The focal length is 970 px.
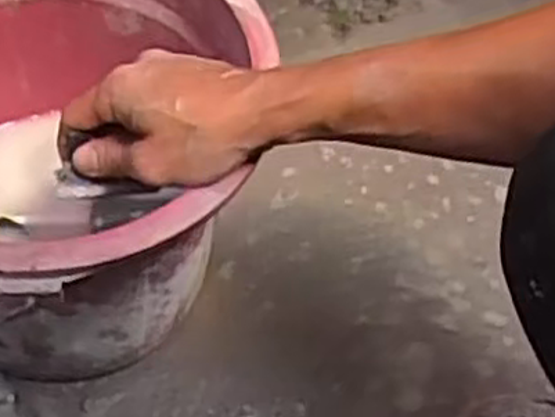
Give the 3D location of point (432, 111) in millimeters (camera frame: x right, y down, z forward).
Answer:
(76, -48, 492)

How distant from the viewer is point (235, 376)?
70.3cm

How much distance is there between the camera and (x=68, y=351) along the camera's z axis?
645 mm

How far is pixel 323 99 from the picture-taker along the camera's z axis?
50.0 centimetres

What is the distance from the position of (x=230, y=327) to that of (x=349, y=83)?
0.280 m

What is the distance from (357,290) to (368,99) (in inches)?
11.20

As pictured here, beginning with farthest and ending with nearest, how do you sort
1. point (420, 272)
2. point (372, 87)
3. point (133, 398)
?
1. point (420, 272)
2. point (133, 398)
3. point (372, 87)

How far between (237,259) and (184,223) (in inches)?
10.00

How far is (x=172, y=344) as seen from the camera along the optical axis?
2.332ft

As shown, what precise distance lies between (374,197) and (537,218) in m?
0.454

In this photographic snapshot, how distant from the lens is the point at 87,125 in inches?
21.65

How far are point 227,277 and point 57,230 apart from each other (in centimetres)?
13.6

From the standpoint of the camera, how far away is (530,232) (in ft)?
1.194

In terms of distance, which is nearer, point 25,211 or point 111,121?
point 111,121

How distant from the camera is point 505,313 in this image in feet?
2.466

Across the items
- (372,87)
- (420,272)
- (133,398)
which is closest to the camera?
(372,87)

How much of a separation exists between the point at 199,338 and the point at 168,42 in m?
0.221

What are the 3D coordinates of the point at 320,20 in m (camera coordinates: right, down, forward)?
(0.041, -0.182, 0.952)

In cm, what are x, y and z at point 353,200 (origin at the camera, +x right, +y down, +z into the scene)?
(6.2, -0.7, 81.2)

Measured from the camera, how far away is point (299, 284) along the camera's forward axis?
2.468ft

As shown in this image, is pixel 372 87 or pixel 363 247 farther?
pixel 363 247

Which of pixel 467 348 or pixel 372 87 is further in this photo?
pixel 467 348

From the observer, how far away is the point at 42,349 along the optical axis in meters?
0.636
